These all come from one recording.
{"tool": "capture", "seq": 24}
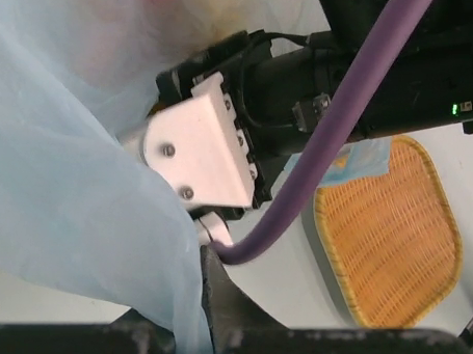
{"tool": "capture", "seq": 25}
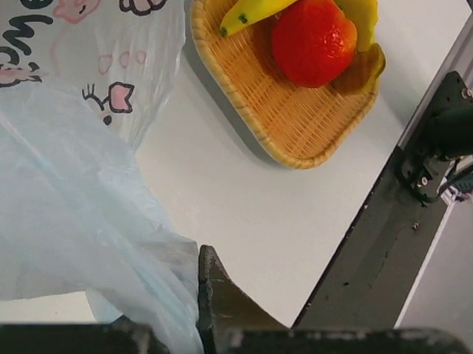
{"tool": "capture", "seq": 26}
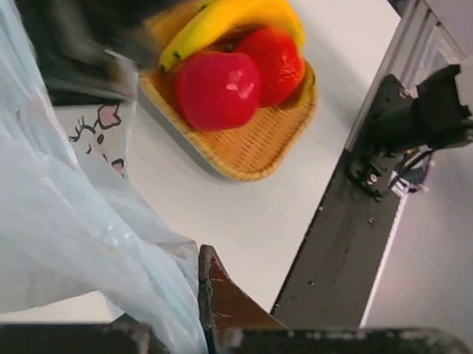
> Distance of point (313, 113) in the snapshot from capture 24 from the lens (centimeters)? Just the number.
20.7
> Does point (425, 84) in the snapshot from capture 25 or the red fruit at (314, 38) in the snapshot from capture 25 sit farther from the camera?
point (425, 84) in the snapshot from capture 25
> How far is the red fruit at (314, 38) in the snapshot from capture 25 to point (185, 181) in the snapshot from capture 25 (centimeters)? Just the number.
16.3
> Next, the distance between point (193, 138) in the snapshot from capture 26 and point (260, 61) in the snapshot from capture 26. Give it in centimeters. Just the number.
9.9
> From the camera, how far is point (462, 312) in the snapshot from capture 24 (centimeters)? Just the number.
52.7
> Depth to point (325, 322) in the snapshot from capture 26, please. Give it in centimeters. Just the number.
45.8
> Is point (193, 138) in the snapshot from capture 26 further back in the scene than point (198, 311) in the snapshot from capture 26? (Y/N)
Y.
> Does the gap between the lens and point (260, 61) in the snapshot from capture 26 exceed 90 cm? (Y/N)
N.
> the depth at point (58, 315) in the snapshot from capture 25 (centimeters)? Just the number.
27.0
